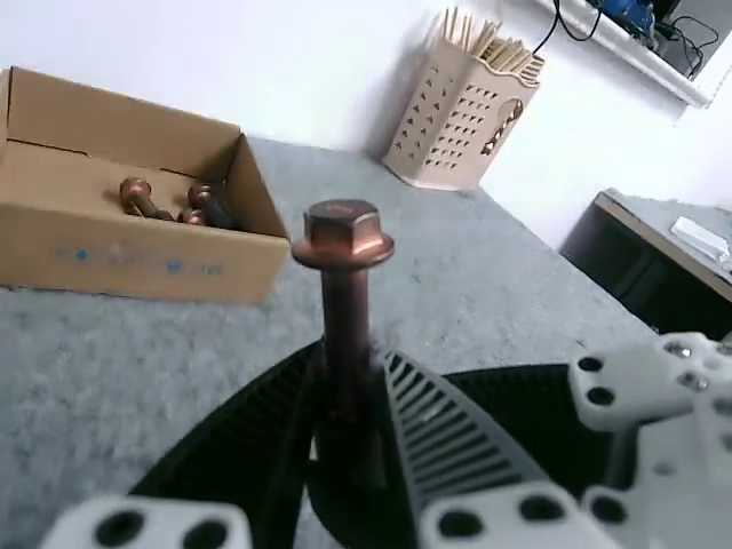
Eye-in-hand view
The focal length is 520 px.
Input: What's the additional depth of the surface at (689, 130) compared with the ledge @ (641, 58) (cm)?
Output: 27.2 centimeters
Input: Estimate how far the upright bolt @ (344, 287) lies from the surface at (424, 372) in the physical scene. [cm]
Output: 2.4 centimeters
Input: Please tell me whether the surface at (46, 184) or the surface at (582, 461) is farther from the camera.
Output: The surface at (46, 184)
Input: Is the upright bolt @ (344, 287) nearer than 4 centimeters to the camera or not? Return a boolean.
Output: False
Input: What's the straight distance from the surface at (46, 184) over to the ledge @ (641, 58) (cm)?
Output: 83.9 centimeters
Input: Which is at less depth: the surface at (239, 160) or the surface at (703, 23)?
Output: The surface at (239, 160)
